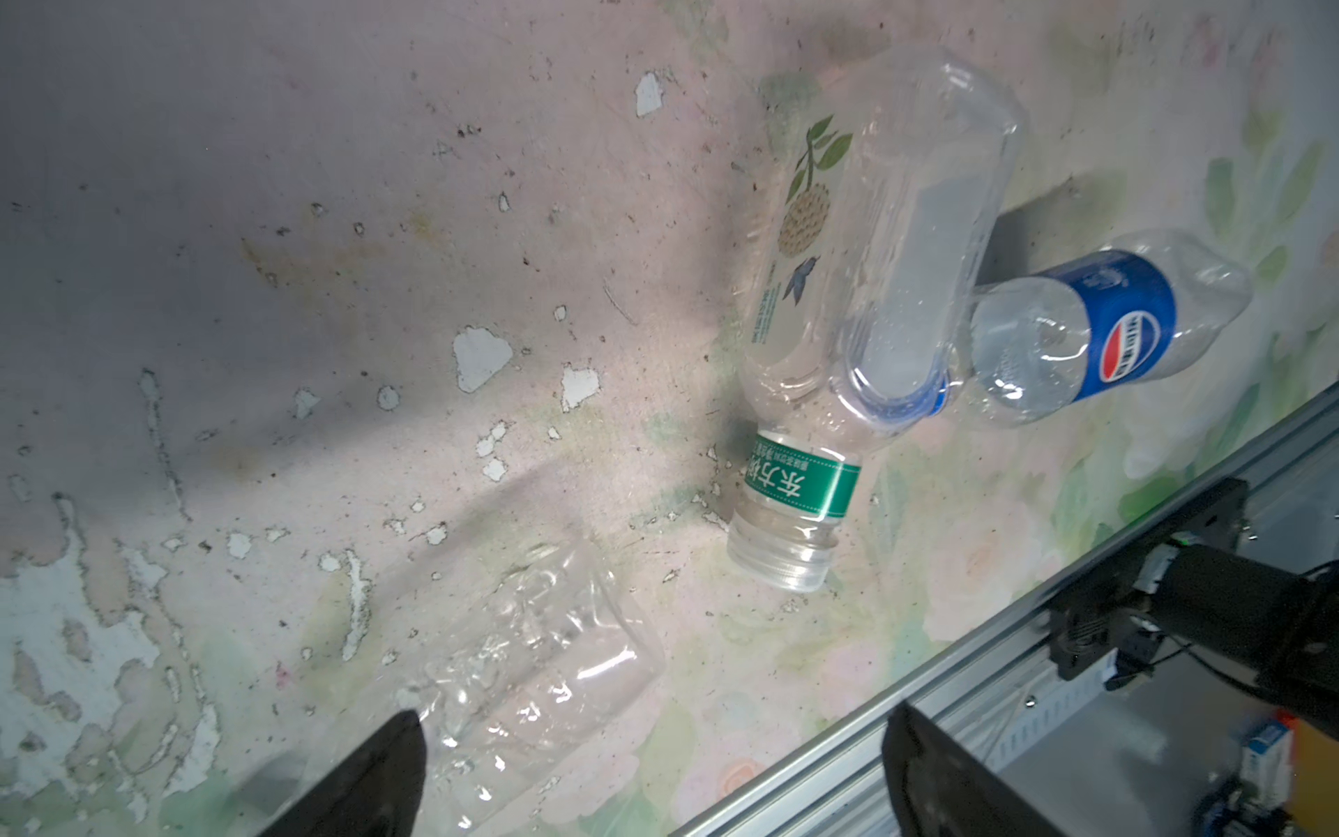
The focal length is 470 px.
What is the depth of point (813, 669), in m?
0.258
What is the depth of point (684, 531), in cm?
20.5
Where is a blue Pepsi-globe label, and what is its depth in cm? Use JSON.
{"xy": [1123, 289], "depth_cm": 18.5}
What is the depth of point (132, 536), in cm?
13.8
